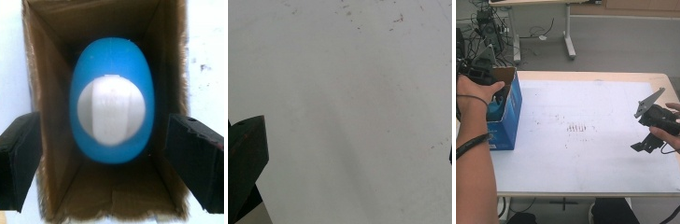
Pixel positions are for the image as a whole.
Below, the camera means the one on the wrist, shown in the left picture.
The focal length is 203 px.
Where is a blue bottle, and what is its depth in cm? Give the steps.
Position in the image: (112, 58)
Opposite edges: (112, 37), (112, 163)
Apparent span = 163 - 37 = 126 px
Real span: about 8.0 cm
Depth = focal length * real span / apparent span = 203 * 8.0 / 126 = 12.9 cm
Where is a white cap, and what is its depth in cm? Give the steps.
Position in the image: (111, 116)
Opposite edges: (87, 133), (135, 85)
Apparent span = sqrt((135 - 87)^2 + (133 - 85)^2) = 68 px
Real span: about 3.4 cm
Depth = focal length * real span / apparent span = 203 * 3.4 / 68 = 10.1 cm
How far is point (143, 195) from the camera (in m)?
0.150
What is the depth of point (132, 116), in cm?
10.0
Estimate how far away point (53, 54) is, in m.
0.176
